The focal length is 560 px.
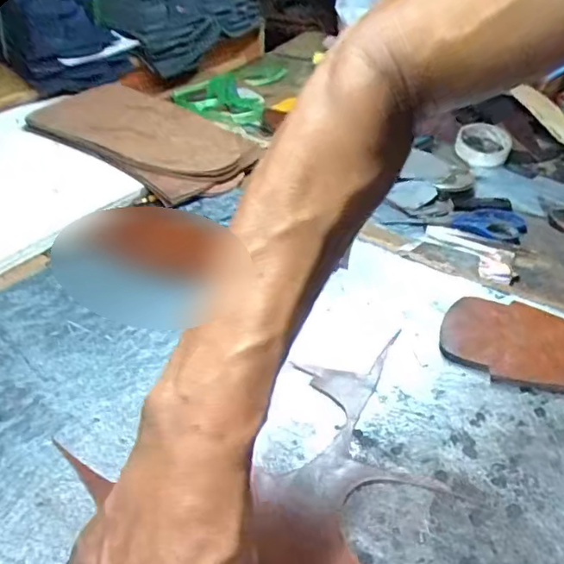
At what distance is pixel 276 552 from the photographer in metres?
0.355

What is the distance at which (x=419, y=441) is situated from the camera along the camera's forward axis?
427 mm

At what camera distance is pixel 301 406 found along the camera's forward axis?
1.486ft

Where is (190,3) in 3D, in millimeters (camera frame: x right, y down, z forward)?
(-171, -521, 1040)

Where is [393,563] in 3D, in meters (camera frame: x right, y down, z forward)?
(0.071, 0.179, 0.355)

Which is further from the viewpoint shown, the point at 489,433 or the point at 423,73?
the point at 489,433

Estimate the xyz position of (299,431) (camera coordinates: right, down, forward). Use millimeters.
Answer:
(14, 117, 434)

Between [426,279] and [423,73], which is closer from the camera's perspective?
[423,73]

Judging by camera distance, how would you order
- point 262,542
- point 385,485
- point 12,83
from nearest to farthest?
point 262,542 → point 385,485 → point 12,83

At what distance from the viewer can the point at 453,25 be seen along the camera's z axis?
0.256 meters

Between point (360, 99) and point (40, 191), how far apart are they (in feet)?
1.782

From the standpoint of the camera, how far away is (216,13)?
1.072m

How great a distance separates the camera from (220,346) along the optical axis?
10.39 inches

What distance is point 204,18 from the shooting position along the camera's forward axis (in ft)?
3.473

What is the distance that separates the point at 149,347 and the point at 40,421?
0.359 ft

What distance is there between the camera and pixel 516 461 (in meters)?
0.412

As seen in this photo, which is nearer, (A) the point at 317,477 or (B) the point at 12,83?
(A) the point at 317,477

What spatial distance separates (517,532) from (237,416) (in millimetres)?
236

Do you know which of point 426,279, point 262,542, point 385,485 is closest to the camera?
point 262,542

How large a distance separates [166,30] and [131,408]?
0.789 m

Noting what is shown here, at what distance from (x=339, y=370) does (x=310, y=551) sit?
16.1cm

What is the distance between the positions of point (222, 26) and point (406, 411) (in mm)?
902

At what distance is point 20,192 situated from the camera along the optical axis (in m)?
0.710
